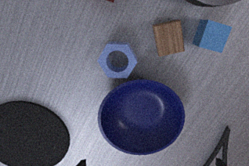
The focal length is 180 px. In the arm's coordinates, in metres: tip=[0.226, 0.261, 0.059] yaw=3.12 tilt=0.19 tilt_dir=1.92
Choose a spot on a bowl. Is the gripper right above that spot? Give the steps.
Bowl: at (141, 117)
Spot straight below the gripper: (146, 120)
Offset right in the image ≈ -0.006 m
Offset up in the image ≈ 0.005 m
Image right, in the arm's axes = (cos(yaw), sin(yaw)) = (cos(3.12), sin(3.12)) = (-1.000, 0.022)
Image up, in the arm's axes = (-sin(yaw), cos(yaw)) = (-0.022, -1.000)
Move = offset right × image right + offset up × image up = -0.006 × (-1.000, 0.022) + 0.005 × (-0.022, -1.000) = (0.006, -0.005) m
New position = tip + move = (0.226, 0.261) + (0.006, -0.005) = (0.232, 0.256) m
Length of the move = √(0.006² + (-0.005)²) = 0.008 m
Lined up (within 0.02 m)? 0.008 < 0.02, so yes
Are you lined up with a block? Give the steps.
Block: at (168, 37)
Spot straight below the gripper: (146, 120)
Offset right in the image ≈ 0.021 m
Offset up in the image ≈ 0.093 m
Image right, in the arm's axes = (cos(yaw), sin(yaw)) = (cos(3.12), sin(3.12)) = (-1.000, 0.022)
Image up, in the arm's axes = (-sin(yaw), cos(yaw)) = (-0.022, -1.000)
Move = offset right × image right + offset up × image up = 0.021 × (-1.000, 0.022) + 0.093 × (-0.022, -1.000) = (-0.023, -0.093) m
New position = tip + move = (0.226, 0.261) + (-0.023, -0.093) = (0.203, 0.168) m
Length of the move = √((-0.023)² + (-0.093)²) = 0.096 m
Lined up (within 0.02 m)? 0.096 ≥ 0.02, so no
